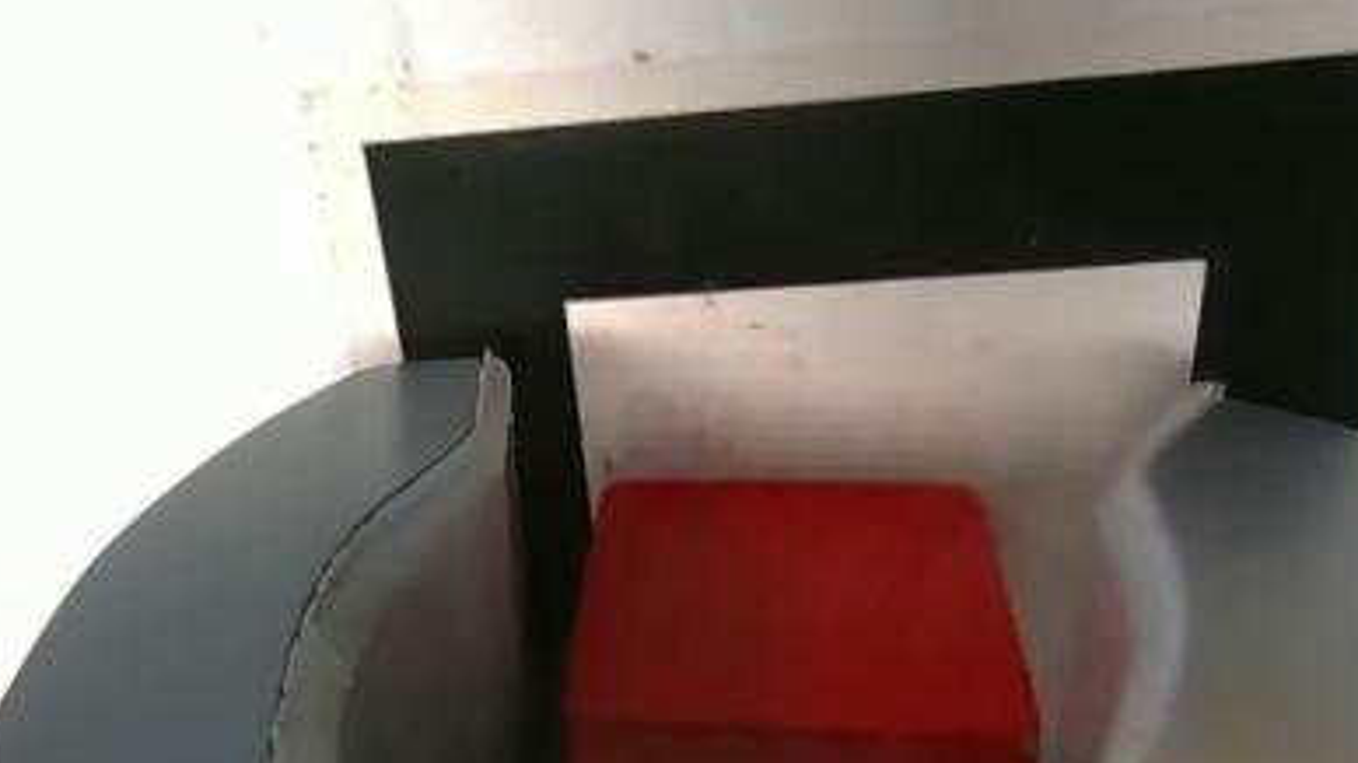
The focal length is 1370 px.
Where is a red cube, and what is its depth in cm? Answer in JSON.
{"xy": [803, 722], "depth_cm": 11.6}
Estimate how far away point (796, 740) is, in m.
0.116
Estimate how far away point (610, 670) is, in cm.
12.4
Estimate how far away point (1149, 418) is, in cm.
13.7
